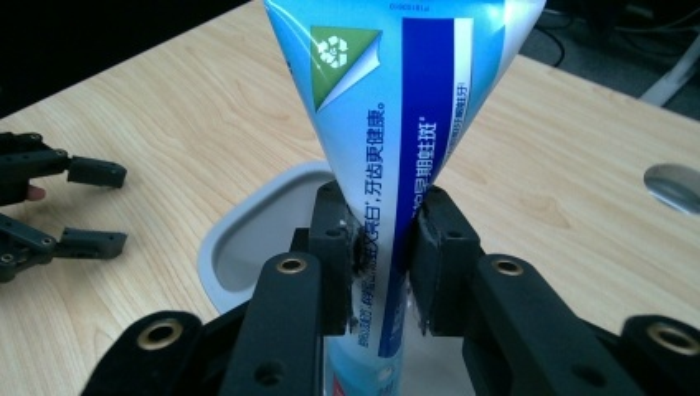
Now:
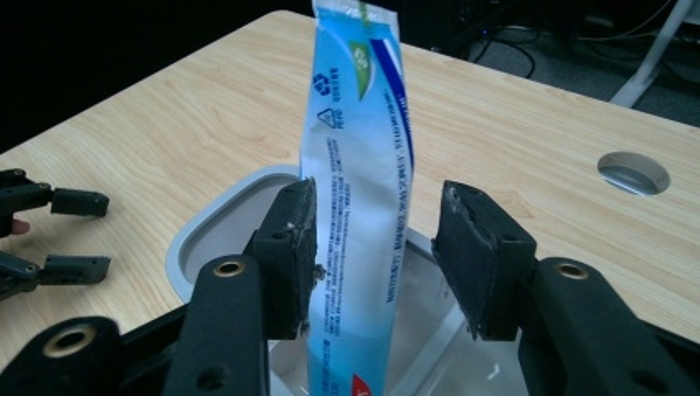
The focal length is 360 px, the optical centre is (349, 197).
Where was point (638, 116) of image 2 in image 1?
[689, 125]
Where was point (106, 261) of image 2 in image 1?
[123, 237]
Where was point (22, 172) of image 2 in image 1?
[38, 136]
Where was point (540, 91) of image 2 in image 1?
[586, 90]
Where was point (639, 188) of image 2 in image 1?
[685, 205]
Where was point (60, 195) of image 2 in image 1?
[77, 164]
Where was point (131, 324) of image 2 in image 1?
[146, 304]
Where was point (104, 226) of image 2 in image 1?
[121, 198]
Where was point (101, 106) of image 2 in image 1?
[119, 68]
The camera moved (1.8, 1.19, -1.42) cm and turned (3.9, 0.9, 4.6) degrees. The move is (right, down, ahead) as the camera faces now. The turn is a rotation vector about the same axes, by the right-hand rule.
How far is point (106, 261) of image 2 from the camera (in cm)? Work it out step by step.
Same point in image 1: (123, 237)
Lens distortion: small
Corrected for the turn = (123, 237) rotated by (-3.9, -0.9, -4.6) degrees = (117, 281)
Parallax in y = 281 - 261 = 20 px
Pixels from centre = 281 - 197 = 84 px
Depth = (focal length × move down - pixels from centre × move ahead) / parallax = (360 × 1.19 - 84 × (-1.42)) / 20 = (428.4 - (-119.28)) / 20 = 547.68 / 20 = 27.4 cm
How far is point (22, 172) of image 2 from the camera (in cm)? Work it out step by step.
Same point in image 1: (38, 136)
Lens distortion: small
Corrected for the turn = (38, 136) rotated by (-3.9, -0.9, -4.6) degrees = (27, 186)
Parallax in y = 186 - 172 = 14 px
Pixels from centre = 186 - 197 = -11 px
Depth = (focal length × move down - pixels from centre × move ahead) / parallax = (360 × 1.19 - (-11) × (-1.42)) / 14 = (428.4 - 15.62) / 14 = 412.78 / 14 = 29.5 cm
